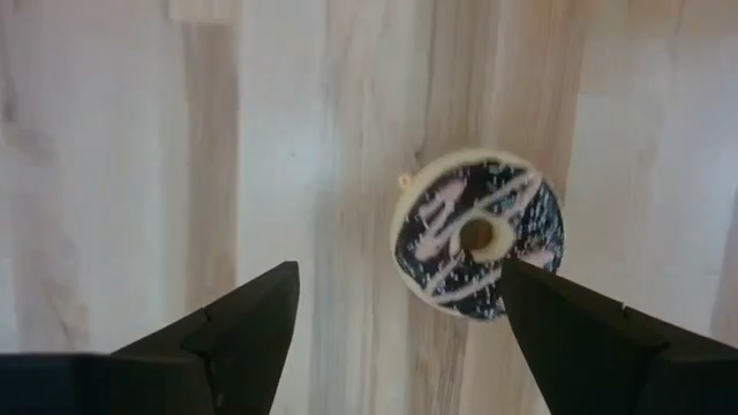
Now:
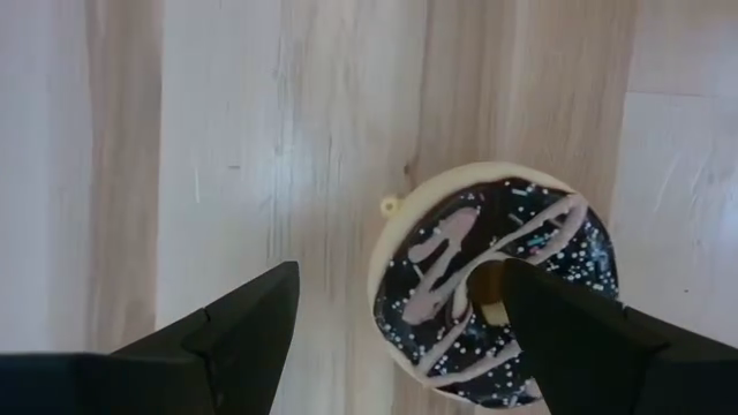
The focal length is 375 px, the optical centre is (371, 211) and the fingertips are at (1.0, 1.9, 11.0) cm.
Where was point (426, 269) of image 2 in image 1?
[430, 222]
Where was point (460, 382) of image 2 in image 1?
[455, 300]
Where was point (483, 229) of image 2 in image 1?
[469, 195]
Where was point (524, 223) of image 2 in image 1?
[496, 190]
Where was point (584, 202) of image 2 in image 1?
[540, 175]
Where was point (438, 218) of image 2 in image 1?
[438, 187]
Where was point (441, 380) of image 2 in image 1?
[441, 298]
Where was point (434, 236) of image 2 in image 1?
[435, 199]
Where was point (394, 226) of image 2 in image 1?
[408, 196]
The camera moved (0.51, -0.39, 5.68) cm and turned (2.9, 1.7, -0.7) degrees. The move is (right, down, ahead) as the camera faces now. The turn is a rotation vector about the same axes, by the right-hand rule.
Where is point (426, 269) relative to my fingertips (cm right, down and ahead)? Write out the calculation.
Match in image 1: (430, 222)
Lens distortion: small
With the camera's turn undone = (430, 222) rotated by (-2.9, -1.7, 0.7) degrees = (419, 242)
Disparity in y = 242 − 269 = -27 px
Pixels from centre = 242 − 211 = 31 px
Depth = (focal length × move down − pixels from centre × move ahead) ÷ disparity = (375 × (-0.39) − 31 × 5.68) ÷ (-27) = (-146.25 − 176.08) ÷ (-27) = -322.33 ÷ (-27) = 11.9 cm
Right of the camera = (x − centre x) × depth ÷ focal length = (426 − 371) × 11.9 ÷ 375 = 1.7 cm
Down from the camera = (y − centre y) × depth ÷ focal length = (269 − 211) × 11.9 ÷ 375 = 1.8 cm
Offset = (right, down, depth) − fingertips = (1.7, 1.8, 11.9) − (1.0, 1.9, 11.0) = (0.7, -0.1, 0.9) cm
Between the fingers? maybe
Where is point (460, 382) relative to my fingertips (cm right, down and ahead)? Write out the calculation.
Match in image 1: (455, 300)
Lens distortion: small
With the camera's turn undone = (455, 300) rotated by (-2.9, -1.7, 0.7) degrees = (443, 321)
Disparity in y = 321 − 382 = -61 px
Pixels from centre = 321 − 211 = 110 px
Depth = (focal length × move down − pixels from centre × move ahead) ÷ disparity = (375 × (-0.39) − 110 × 5.68) ÷ (-61) = (-146.25 − 624.8) ÷ (-61) = -771.05 ÷ (-61) = 12.6 cm
Right of the camera = (x − centre x) × depth ÷ focal length = (460 − 371) × 12.6 ÷ 375 = 3.0 cm
Down from the camera = (y − centre y) × depth ÷ focal length = (382 − 211) × 12.6 ÷ 375 = 5.7 cm
Offset = (right, down, depth) − fingertips = (3.0, 5.7, 12.6) − (1.0, 1.9, 11.0) = (2.0, 3.8, 1.6) cm
Between the fingers? no
